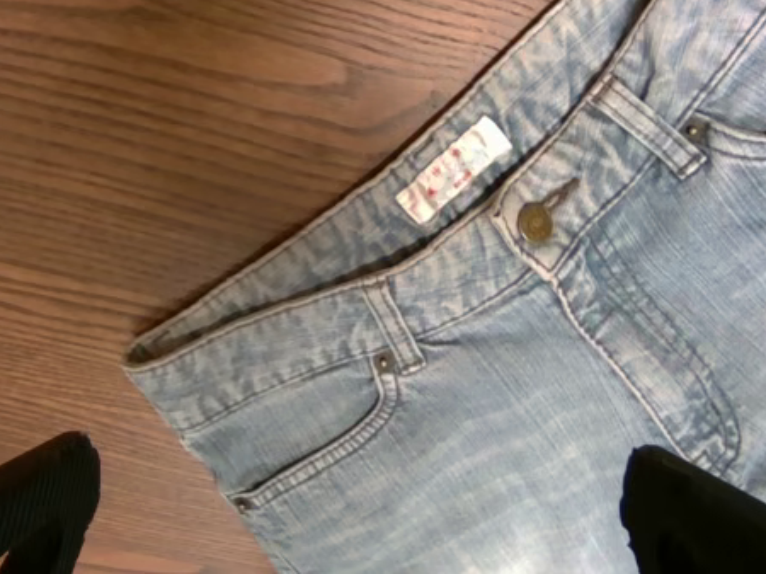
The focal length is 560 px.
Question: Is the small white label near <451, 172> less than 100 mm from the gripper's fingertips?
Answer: No

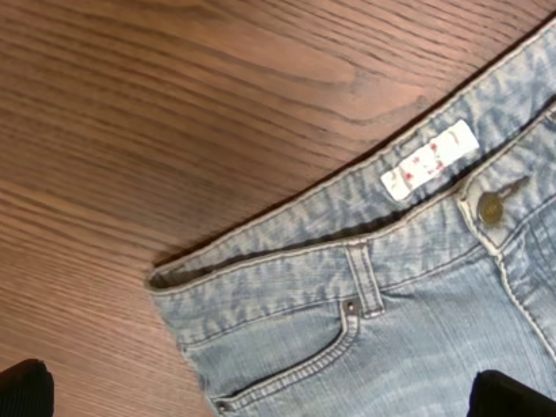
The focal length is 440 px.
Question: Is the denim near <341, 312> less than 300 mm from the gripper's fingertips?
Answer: Yes

